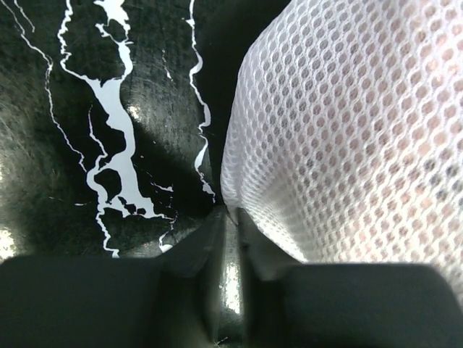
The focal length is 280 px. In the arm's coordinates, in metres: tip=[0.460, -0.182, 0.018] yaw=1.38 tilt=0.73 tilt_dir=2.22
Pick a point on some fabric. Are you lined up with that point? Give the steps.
Fabric: at (302, 146)
Where the gripper would land if lowered vertically: (228, 213)
Error right in the image ≈ 0.009 m
Error up in the image ≈ 0.043 m
Image right, in the arm's axes = (cos(yaw), sin(yaw)) = (cos(1.38), sin(1.38)) = (0.190, 0.982)
Image up, in the arm's axes = (-sin(yaw), cos(yaw)) = (-0.982, 0.190)
Move = error right × image right + error up × image up = 0.009 × (0.190, 0.982) + 0.043 × (-0.982, 0.190) = (-0.041, 0.017) m
New position = tip + move = (0.460, -0.182) + (-0.041, 0.017) = (0.419, -0.165) m
Distance to move = √((-0.041)² + 0.017²) = 0.044 m
Lined up (within 0.02 m)? 0.044 ≥ 0.02, so no
